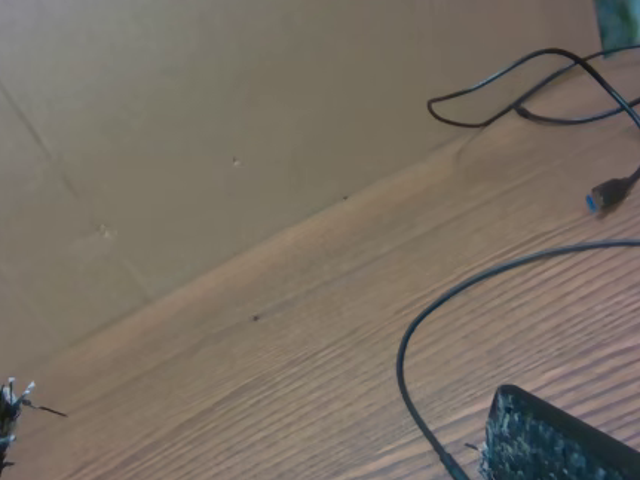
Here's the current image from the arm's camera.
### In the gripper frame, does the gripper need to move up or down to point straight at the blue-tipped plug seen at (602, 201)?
down

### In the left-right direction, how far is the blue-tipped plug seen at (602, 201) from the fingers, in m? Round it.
0.27 metres to the right

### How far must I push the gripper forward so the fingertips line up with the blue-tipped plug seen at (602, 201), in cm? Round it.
28 centimetres

